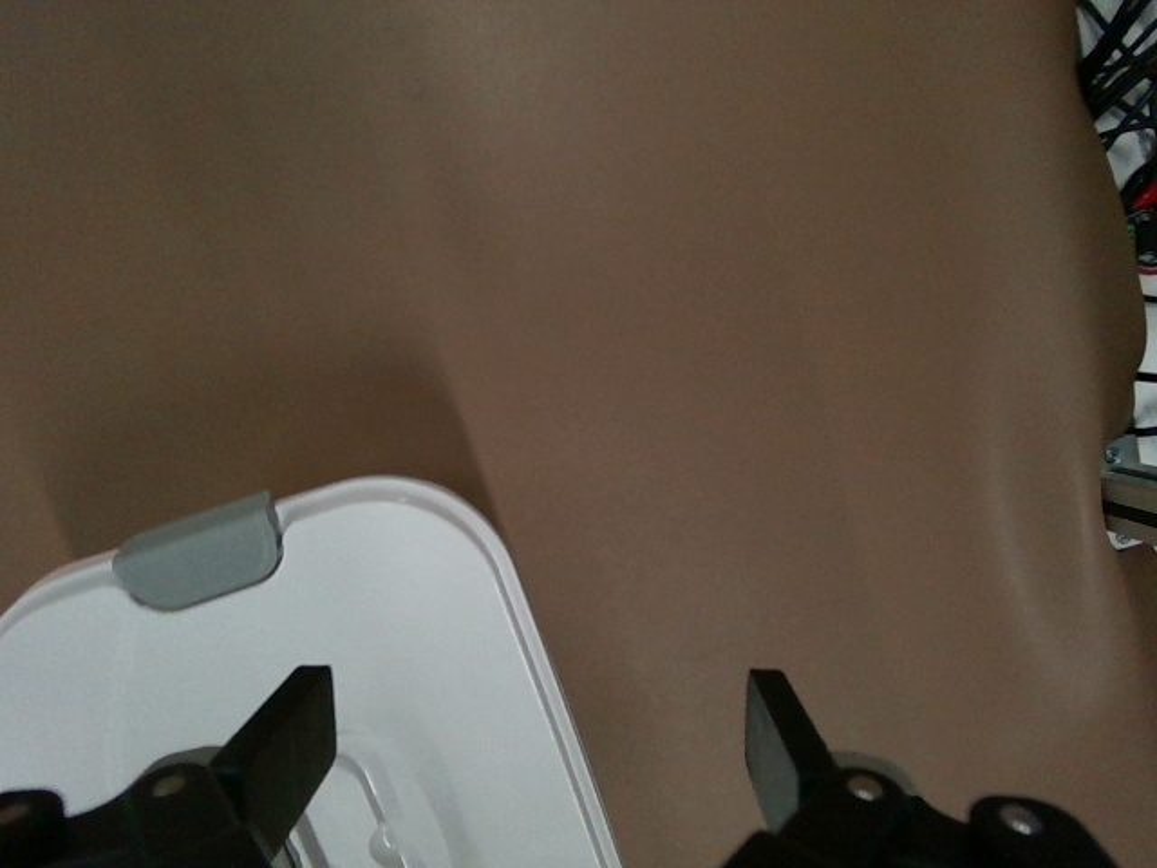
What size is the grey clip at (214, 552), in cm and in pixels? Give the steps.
True size ~ 6.7 cm
Opposite edges: (122, 584), (279, 531)
Apparent size = sqrt((279 - 122)**2 + (584 - 531)**2) = 166 px
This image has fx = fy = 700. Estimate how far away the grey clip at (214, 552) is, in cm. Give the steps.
Distance from the camera = focal length * true size / apparent size = 700 * 6.7 / 166 = 28.3 cm
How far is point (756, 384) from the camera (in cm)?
46.2
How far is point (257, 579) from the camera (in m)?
0.291
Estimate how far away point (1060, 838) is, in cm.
9.2
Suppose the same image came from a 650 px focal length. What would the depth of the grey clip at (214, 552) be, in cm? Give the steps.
Distance from the camera = focal length * true size / apparent size = 650 * 6.7 / 166 = 26.2 cm
